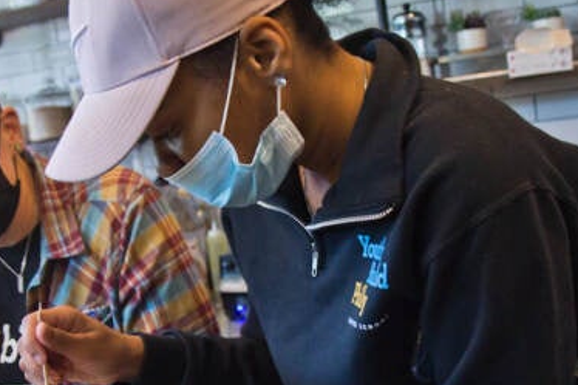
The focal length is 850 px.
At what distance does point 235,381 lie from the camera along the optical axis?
146cm

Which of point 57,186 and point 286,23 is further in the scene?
point 57,186

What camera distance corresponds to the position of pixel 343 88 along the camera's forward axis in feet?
4.21

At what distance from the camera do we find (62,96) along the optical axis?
4157mm

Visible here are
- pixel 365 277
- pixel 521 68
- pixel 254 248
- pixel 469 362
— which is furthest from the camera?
pixel 521 68

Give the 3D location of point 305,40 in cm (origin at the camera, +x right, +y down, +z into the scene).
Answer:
(2, -22, 125)

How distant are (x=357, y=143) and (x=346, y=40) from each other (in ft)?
1.08

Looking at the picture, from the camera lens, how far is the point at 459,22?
3.57m

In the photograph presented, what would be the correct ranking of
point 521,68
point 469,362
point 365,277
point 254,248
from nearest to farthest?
point 469,362, point 365,277, point 254,248, point 521,68

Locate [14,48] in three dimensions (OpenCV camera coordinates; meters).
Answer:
(-1.46, -0.77, 4.46)

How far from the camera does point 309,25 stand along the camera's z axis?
125 centimetres

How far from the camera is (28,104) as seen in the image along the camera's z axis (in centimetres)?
409

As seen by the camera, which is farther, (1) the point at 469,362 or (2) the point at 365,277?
(2) the point at 365,277

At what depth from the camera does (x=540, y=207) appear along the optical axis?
3.38 feet

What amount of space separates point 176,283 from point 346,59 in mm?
692

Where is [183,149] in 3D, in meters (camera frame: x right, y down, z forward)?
(-0.15, -0.06, 1.22)

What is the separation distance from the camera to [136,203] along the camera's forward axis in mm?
1846

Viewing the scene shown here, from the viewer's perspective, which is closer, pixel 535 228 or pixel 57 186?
pixel 535 228

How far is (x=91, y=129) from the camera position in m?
1.15

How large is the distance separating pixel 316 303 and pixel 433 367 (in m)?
0.26

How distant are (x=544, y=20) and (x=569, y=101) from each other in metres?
0.37

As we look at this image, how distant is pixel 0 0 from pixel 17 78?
41 cm

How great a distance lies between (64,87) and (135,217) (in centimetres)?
270
